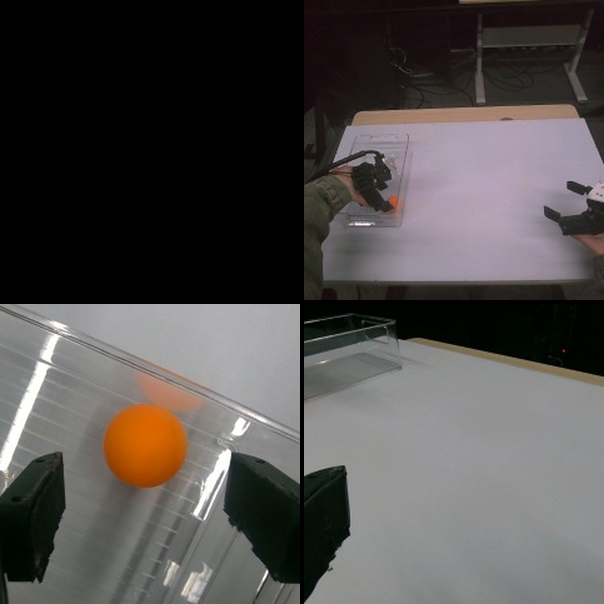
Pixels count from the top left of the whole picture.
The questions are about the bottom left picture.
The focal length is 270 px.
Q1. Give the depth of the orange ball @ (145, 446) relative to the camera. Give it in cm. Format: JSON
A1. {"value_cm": 12.1}

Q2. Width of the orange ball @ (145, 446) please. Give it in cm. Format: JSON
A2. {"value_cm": 3.9}

